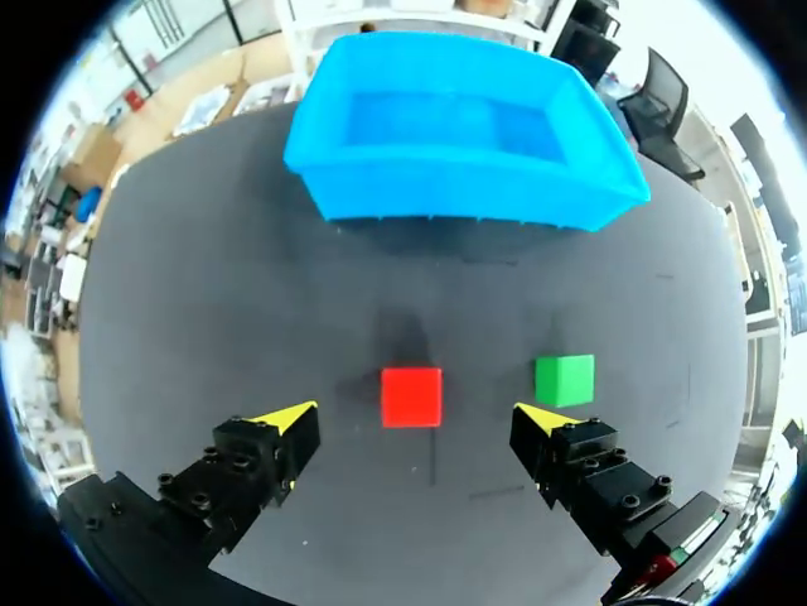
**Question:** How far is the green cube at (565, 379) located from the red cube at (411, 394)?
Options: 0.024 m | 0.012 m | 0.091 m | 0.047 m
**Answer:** 0.091 m

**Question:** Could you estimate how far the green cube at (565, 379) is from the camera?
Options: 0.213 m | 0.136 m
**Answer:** 0.136 m

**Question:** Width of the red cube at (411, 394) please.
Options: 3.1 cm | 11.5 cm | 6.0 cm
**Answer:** 3.1 cm

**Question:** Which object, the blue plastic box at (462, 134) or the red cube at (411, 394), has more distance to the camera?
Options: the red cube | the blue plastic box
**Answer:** the blue plastic box

